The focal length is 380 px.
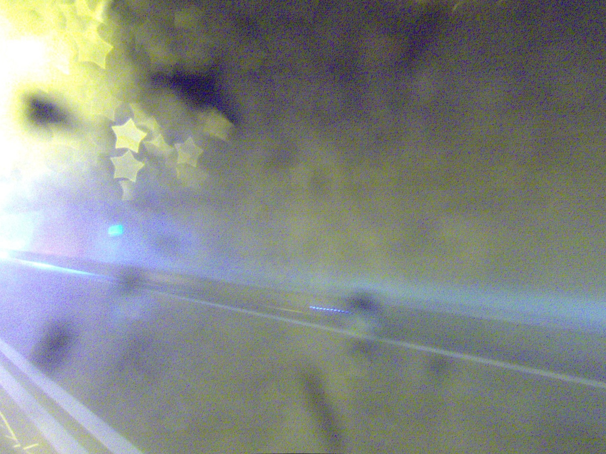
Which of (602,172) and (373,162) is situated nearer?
(602,172)

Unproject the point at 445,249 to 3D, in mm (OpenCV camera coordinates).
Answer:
(2330, 354, 6189)

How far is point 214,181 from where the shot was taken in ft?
33.9

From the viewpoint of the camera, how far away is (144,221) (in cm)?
1320

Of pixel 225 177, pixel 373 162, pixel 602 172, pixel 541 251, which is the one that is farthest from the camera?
pixel 225 177

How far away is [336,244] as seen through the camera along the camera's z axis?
761 cm

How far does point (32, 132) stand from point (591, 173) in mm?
16267

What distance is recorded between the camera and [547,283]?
206 inches

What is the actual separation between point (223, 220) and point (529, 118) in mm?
7304

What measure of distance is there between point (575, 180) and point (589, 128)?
661 mm

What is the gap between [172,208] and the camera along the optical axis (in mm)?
11794

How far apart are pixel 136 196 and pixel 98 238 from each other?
3971mm

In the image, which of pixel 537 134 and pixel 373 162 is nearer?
pixel 537 134

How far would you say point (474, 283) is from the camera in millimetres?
5851

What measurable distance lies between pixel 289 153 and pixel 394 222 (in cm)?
287

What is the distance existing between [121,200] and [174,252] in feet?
14.3

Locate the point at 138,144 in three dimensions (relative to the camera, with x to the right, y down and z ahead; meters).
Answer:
(-5.40, -2.63, 12.32)

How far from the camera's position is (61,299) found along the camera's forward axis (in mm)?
8262

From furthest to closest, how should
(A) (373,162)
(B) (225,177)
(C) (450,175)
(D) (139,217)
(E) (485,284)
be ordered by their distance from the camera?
(D) (139,217) > (B) (225,177) > (A) (373,162) > (C) (450,175) > (E) (485,284)

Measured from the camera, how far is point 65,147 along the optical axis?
50.4 feet

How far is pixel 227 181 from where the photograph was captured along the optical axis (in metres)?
9.95

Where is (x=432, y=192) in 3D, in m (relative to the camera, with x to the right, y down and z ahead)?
(2.18, -0.57, 6.35)

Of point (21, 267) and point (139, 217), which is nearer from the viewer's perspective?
point (139, 217)
